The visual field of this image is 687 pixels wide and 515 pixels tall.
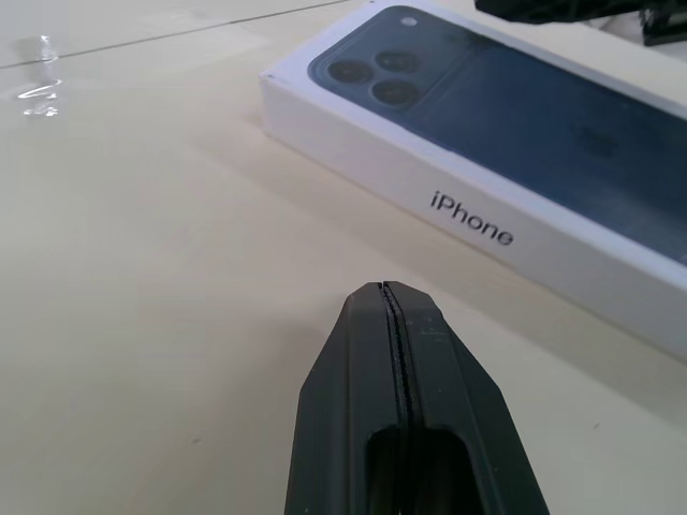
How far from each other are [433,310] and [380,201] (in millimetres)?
70

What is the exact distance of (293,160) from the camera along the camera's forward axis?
14.7 centimetres

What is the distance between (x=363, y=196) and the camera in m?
0.140

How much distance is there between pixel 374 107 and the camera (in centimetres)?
13.3

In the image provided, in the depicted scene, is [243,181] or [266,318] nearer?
[266,318]

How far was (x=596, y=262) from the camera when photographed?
114mm

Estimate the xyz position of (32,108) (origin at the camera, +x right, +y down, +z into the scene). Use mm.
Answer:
(-112, -55, 150)

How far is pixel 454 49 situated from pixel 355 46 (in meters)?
0.037

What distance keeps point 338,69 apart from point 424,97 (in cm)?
3.1

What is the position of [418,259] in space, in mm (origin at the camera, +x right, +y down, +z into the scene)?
(22, 0, 126)

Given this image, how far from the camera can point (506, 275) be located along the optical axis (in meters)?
0.128

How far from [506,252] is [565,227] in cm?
1.9

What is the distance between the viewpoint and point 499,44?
16.2 centimetres

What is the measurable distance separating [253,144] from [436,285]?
3.17 inches

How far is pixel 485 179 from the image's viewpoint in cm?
11.9

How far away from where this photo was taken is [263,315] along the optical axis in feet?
0.338

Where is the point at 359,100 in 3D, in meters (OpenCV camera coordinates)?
(0.005, -0.051, 0.135)

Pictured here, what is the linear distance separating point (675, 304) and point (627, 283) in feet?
0.041

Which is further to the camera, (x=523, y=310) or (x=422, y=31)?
(x=422, y=31)

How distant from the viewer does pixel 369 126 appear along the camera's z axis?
0.128 meters
